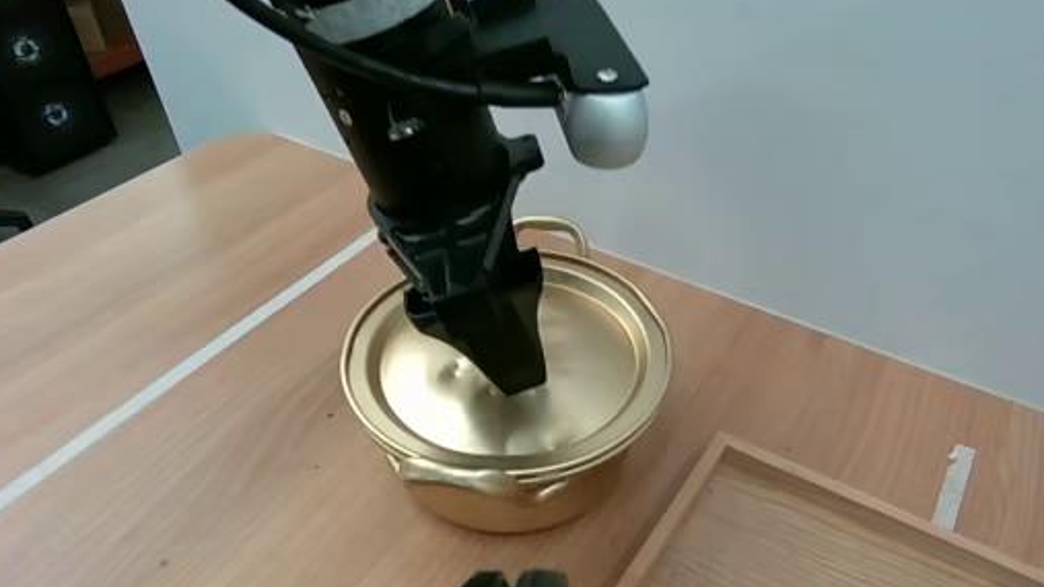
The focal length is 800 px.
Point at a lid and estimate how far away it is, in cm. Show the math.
Position in the image: (421, 396)
Endpoints: (352, 406), (668, 341)
Size in pixels = √((668 - 352)² + (406 - 341)²) = 323 px
Actual size ≈ 16.4 cm
Distance = focal length × actual size / size in pixels = 800 × 16.4 / 323 = 40.6 cm
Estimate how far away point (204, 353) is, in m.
0.512
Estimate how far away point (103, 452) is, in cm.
44.9
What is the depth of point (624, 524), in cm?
43.2
